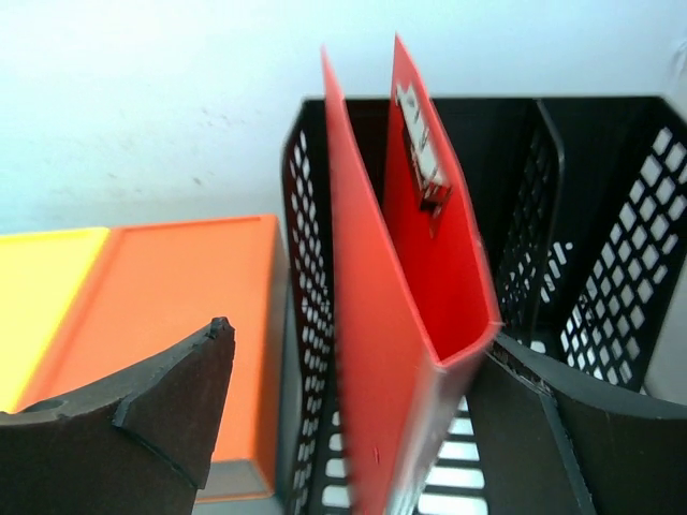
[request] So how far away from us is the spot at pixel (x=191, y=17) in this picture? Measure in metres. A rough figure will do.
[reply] Maybe 0.37 metres.
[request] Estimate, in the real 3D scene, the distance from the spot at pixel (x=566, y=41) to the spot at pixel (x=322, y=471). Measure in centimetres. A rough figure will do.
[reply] My estimate is 44 centimetres.
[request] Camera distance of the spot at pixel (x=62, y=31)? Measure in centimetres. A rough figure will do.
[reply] It's roughly 38 centimetres from the lens.
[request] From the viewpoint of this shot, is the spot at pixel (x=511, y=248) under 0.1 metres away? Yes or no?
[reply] no
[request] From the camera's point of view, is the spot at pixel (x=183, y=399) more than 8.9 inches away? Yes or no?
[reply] no
